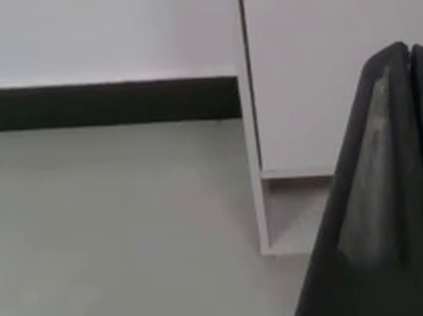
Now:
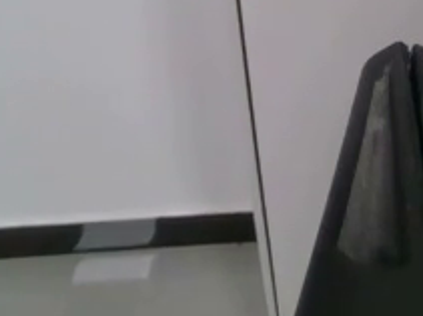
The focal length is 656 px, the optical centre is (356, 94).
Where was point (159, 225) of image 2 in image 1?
[129, 93]
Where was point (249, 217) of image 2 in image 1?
[233, 84]
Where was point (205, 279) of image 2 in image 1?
[181, 154]
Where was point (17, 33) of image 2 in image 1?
out of view
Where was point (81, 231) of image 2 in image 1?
[37, 99]
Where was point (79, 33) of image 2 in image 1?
out of view
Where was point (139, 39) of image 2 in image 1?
out of view
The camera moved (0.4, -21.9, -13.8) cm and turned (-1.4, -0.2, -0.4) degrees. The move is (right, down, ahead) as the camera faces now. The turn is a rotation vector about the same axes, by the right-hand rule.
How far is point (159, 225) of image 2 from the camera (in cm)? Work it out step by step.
Same point in image 1: (129, 93)
Lens distortion: small
With the camera's turn undone = (129, 93) rotated by (1.4, 0.2, 0.4) degrees = (132, 75)
Parallax in y = 75 − 225 = -150 px
Pixels from centre = 75 − 94 = -19 px
Depth = (focal length × move down − pixels from centre × move ahead) ÷ parallax = (656 × (-21.9) − (-19) × (-13.8)) ÷ (-150) = (-14366.4 − 262.2) ÷ (-150) = -14628.6 ÷ (-150) = 97.5 cm
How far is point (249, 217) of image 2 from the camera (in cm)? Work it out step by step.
Same point in image 1: (233, 84)
Lens distortion: small
With the camera's turn undone = (233, 84) rotated by (1.4, 0.2, 0.4) degrees = (235, 67)
Parallax in y = 67 − 217 = -150 px
Pixels from centre = 67 − 94 = -27 px
Depth = (focal length × move down − pixels from centre × move ahead) ÷ parallax = (656 × (-21.9) − (-27) × (-13.8)) ÷ (-150) = (-14366.4 − 372.6) ÷ (-150) = -14739 ÷ (-150) = 98.3 cm
